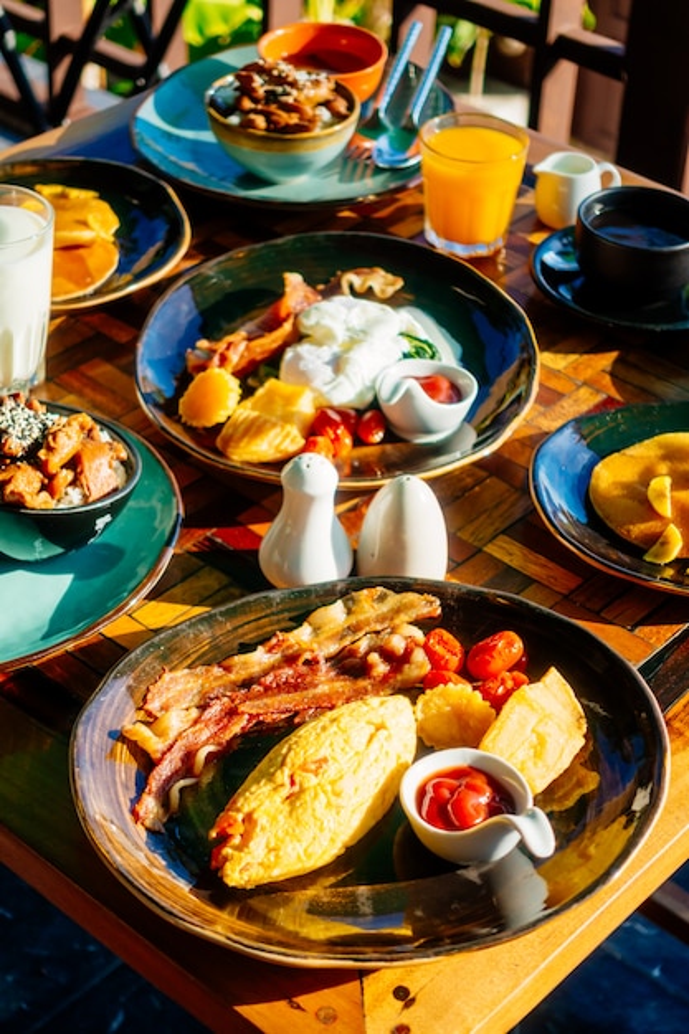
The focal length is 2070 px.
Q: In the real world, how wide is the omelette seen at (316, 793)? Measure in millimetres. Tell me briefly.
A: 59 mm
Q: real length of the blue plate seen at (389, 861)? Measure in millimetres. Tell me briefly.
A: around 276 mm
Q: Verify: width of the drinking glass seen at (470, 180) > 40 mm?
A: Yes.
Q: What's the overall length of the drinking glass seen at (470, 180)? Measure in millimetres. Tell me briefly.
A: Approximately 93 mm.
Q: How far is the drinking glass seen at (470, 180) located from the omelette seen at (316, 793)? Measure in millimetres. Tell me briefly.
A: That's roughly 481 mm.
